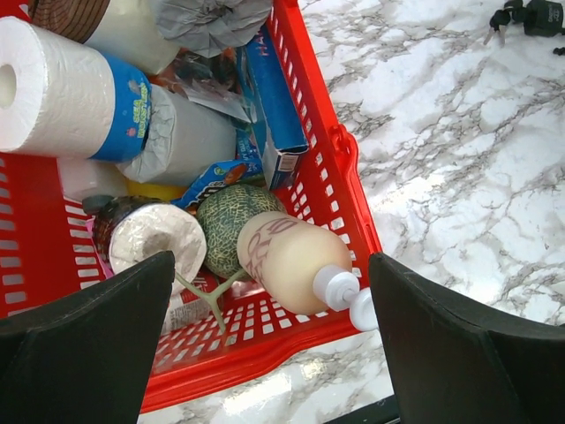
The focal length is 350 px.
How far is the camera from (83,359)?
84 millimetres

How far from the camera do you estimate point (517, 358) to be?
54 mm

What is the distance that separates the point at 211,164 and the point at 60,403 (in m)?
0.34

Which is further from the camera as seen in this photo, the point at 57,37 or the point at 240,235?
the point at 240,235

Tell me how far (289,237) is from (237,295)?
0.23 metres

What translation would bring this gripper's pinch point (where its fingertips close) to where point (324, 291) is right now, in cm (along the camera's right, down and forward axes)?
(3.5, 3.6, 10.3)

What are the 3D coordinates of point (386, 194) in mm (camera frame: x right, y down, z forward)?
(154, -33, 524)

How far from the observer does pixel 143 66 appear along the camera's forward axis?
0.38m

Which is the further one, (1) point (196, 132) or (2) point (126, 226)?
(1) point (196, 132)

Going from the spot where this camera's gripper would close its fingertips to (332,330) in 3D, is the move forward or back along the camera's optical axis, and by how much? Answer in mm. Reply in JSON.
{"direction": "forward", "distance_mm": 105}

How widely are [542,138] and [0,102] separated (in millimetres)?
700

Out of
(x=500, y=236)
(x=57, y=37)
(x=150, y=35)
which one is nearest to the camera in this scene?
(x=57, y=37)

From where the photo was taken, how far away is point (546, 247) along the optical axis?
1.693 ft

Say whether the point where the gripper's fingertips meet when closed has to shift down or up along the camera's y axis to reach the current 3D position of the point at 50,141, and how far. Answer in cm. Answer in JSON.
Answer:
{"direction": "up", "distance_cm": 8.0}

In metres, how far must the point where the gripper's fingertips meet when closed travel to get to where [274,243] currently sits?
0.14

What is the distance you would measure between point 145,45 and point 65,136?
0.13 meters

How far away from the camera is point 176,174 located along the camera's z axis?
0.37 m

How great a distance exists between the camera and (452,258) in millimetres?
510

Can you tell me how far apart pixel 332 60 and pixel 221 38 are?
0.893 ft

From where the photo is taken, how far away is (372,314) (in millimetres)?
222

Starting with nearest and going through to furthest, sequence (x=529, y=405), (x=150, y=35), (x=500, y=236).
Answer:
(x=529, y=405), (x=150, y=35), (x=500, y=236)

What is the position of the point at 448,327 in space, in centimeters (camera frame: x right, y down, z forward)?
(3.7, 2.5, 7.7)

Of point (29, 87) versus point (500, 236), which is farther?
point (500, 236)

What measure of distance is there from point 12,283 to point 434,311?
341 mm

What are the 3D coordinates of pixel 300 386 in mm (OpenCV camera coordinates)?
(22, 234, 472)

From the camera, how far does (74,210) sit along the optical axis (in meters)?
0.41

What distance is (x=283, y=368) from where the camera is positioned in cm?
47.6
